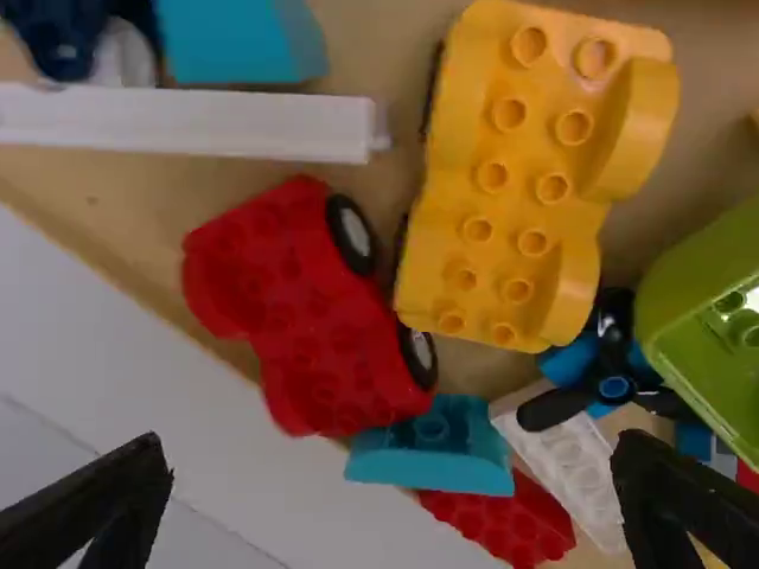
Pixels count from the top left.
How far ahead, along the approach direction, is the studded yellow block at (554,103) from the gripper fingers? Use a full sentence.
Counting only the direction the gripper points, the studded yellow block at (554,103) is ahead of the jaw tips by 5.0 centimetres.

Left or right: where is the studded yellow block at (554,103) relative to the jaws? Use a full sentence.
To grasp the studded yellow block at (554,103), the jaws have to slide right.

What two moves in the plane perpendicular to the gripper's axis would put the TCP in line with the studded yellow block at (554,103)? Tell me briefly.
Move the gripper 3.9 centimetres right and 6.4 centimetres up.

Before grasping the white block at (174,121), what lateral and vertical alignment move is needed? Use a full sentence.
Depth aside, aligning with the white block at (174,121) needs a move of 5.4 centimetres left and 6.0 centimetres up.

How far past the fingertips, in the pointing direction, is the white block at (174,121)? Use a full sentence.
Projected onto the approach axis, the distance from the fingertips to the white block at (174,121) comes to 5.1 centimetres.

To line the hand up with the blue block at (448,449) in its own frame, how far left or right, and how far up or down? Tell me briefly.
Shift 2.1 centimetres right and 5.3 centimetres down.

